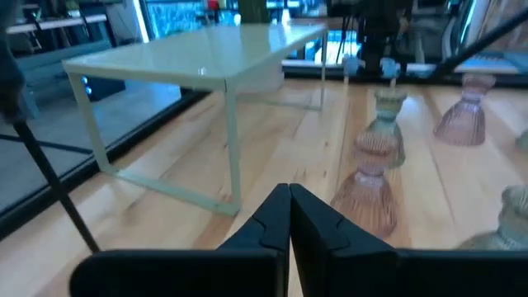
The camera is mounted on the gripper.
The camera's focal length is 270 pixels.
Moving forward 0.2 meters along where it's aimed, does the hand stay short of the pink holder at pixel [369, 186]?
No.
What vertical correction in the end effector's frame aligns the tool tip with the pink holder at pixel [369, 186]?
0.063 meters down.
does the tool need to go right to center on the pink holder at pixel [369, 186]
Yes.
